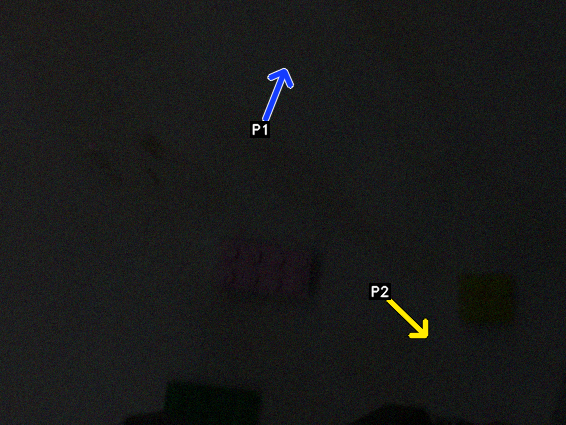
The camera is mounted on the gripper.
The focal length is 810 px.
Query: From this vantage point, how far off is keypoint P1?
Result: 285 millimetres
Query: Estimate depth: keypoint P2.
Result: 292 millimetres
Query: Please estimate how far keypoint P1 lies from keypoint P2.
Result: 106 millimetres
